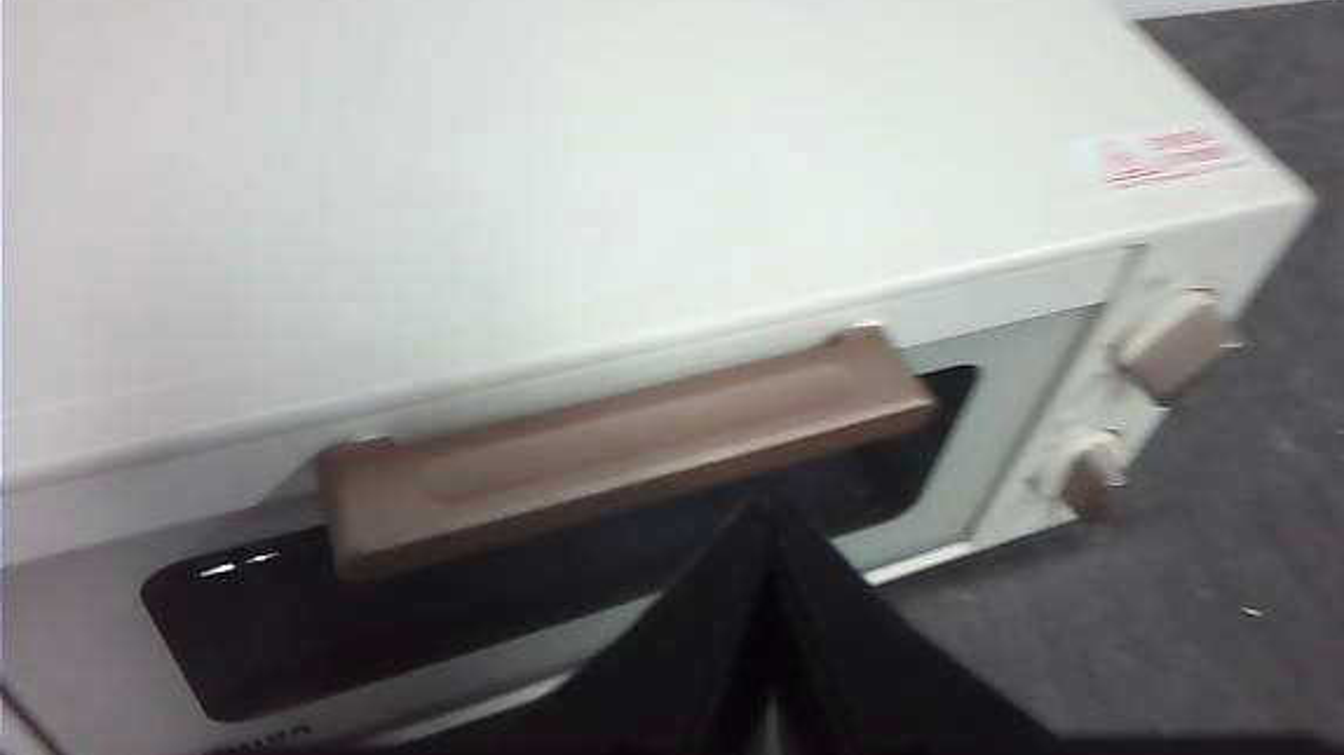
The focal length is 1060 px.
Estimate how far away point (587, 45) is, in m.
0.301
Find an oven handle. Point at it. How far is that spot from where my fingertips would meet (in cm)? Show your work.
Where the fingertips would meet: at (777, 578), depth: about 12.3 cm
Oven handle: at (622, 451), depth: about 22.7 cm
Forward = object depth - fingertip depth = 22.7 - 12.3 = 10.4 cm
Right of the fingertips: about -3.2 cm
Down from the fingertips: about -0.2 cm
Total distance = sqrt(forward^2 + right^2 + down^2) = sqrt(10.4^2 + (-3.2)^2 + (-0.2)^2) = 10.9 cm
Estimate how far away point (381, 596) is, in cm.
27.9
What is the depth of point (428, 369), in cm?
21.8
